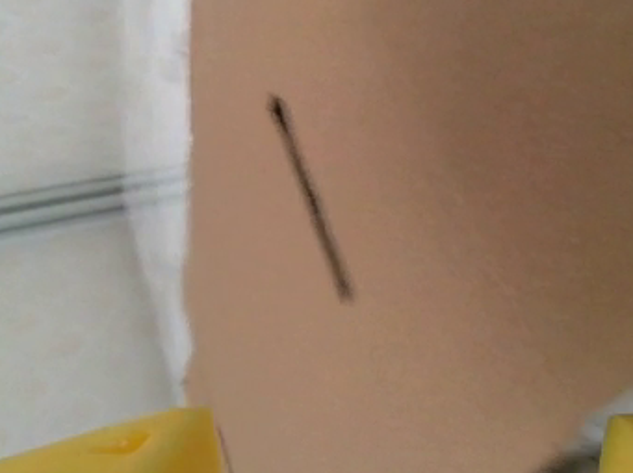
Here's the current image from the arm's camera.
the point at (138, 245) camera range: 74.8 centimetres
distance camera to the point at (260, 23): 22.0 centimetres
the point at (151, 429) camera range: 8.9 centimetres
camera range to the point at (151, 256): 65.4 centimetres
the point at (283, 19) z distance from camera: 20.4 centimetres
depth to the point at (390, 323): 17.4 centimetres
